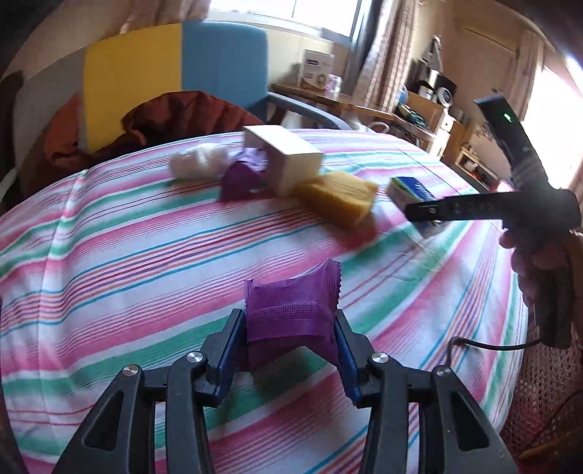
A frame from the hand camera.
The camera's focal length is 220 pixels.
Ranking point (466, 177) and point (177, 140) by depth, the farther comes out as point (466, 177).
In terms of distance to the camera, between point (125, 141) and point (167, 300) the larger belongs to point (125, 141).
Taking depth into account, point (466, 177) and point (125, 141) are 284.1 centimeters apart.
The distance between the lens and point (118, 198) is 18.5 centimeters.
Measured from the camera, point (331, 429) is 8.9 centimeters away.
